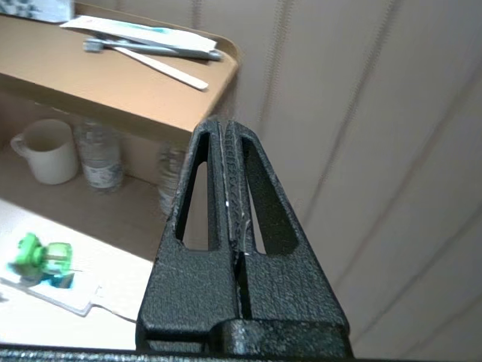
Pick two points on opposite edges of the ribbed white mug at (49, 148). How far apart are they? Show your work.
Real size ≈ 13.0 cm
Edge pixels: (31, 124), (72, 177)
Apparent size = √((72 - 31)² + (177 - 124)²) = 67 px
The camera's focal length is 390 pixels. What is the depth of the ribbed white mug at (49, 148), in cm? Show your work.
Depth = focal length × real size / apparent size = 390 × 13.0 / 67 = 75.7 cm
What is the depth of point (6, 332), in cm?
57.5
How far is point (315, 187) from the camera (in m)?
0.682
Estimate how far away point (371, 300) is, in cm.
86.9
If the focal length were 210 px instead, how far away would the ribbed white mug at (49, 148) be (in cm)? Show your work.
Depth = focal length × real size / apparent size = 210 × 13.0 / 67 = 40.7 cm
